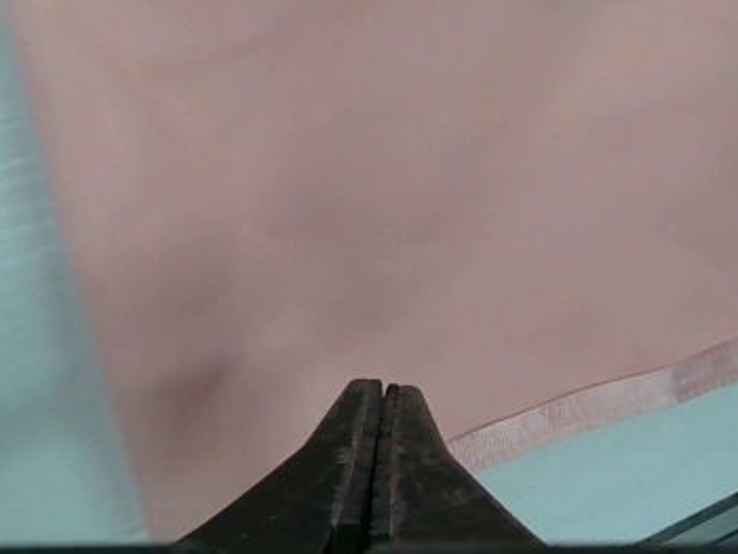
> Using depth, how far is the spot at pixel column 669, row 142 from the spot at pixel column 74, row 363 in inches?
~6.1 inches
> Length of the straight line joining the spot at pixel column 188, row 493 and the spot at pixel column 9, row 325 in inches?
~2.3 inches
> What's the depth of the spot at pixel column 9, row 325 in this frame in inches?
~6.8 inches
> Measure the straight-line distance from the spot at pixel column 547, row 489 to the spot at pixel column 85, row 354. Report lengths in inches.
~5.2 inches
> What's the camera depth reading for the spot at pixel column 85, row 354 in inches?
~7.1 inches
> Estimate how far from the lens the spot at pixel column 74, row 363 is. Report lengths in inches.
~7.1 inches
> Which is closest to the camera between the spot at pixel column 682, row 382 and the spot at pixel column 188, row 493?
the spot at pixel column 188, row 493
